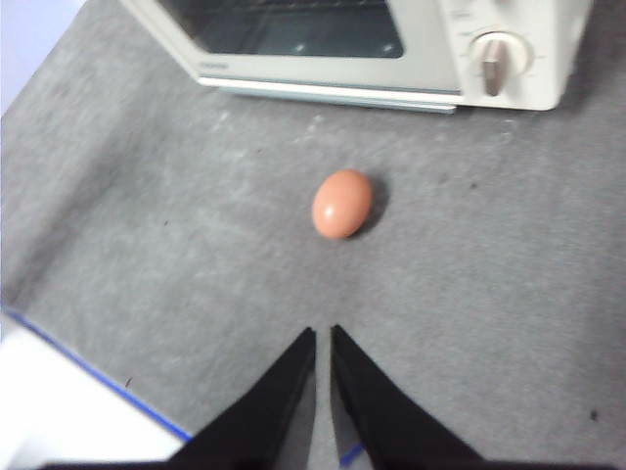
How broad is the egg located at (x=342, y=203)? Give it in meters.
approximately 0.044 m
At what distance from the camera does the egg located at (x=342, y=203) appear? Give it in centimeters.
approximately 33.2 cm
